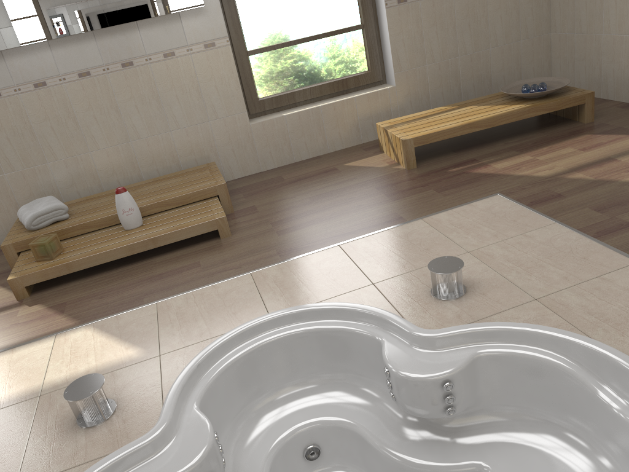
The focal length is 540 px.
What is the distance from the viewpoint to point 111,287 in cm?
304

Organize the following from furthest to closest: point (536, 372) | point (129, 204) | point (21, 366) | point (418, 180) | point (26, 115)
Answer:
point (26, 115) → point (418, 180) → point (129, 204) → point (21, 366) → point (536, 372)

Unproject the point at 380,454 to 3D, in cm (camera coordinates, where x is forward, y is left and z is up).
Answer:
(217, -26, -87)

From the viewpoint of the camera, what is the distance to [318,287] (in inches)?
102

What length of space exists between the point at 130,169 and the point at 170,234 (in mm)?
1170

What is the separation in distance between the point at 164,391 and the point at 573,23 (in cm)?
432

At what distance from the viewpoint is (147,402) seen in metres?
2.07

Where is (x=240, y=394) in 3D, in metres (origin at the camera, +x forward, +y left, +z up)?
(2.36, 0.32, -0.68)

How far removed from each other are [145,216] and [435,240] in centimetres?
193

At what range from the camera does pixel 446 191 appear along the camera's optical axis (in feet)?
11.0

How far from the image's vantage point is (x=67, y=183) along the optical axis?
4.07m

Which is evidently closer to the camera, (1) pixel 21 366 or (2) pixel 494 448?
(2) pixel 494 448

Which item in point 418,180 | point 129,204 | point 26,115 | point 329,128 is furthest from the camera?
point 329,128

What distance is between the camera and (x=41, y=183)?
402 centimetres

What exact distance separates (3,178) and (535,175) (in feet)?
11.9

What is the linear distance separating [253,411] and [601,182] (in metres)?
2.24

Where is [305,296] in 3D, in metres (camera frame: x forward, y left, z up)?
(2.55, 0.04, -0.28)

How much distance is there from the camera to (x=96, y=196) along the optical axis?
3959mm

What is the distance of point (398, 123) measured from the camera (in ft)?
13.6

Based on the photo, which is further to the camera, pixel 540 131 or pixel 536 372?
pixel 540 131

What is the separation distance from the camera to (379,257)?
2.75m

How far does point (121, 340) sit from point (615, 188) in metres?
2.64
